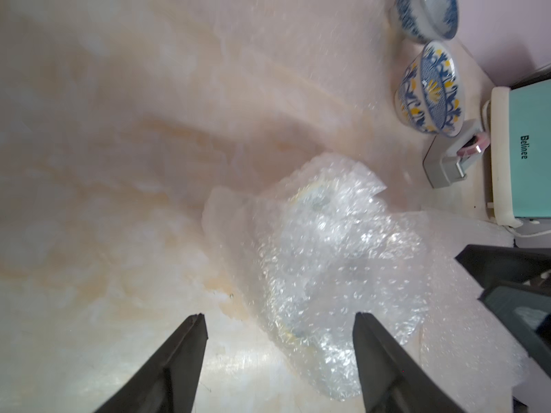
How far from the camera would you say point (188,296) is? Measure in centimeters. It's roughly 17.3 centimeters from the lens.
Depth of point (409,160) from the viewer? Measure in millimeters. Roughly 337 millimeters.
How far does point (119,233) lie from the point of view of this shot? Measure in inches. Point (119,233) sits about 6.0 inches away.
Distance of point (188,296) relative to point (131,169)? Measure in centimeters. Approximately 9.4 centimeters.
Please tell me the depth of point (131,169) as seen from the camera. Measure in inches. Estimated at 6.2 inches.
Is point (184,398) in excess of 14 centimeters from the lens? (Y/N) N
